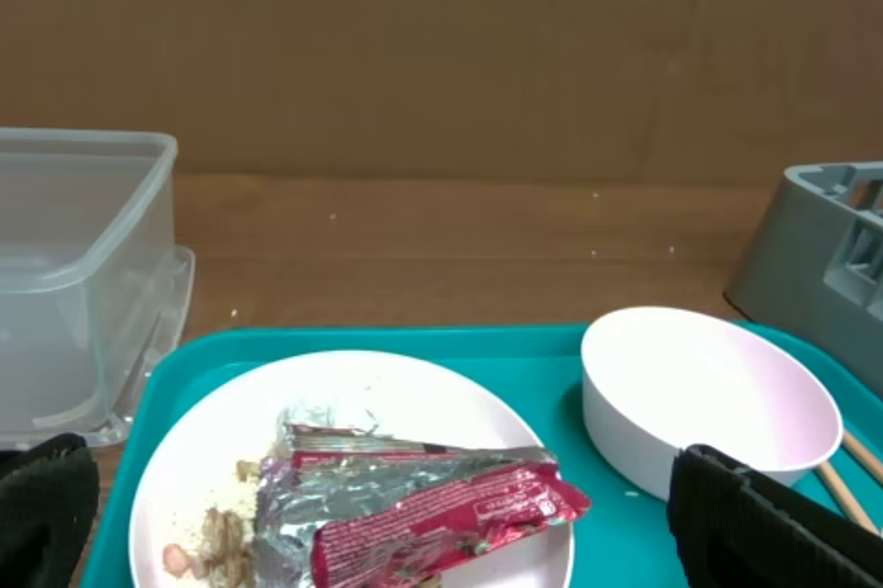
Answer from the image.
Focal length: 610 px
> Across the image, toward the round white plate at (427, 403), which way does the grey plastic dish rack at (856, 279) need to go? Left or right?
Left.
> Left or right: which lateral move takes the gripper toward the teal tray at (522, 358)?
Right.
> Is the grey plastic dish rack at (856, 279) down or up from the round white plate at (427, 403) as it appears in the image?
Up.
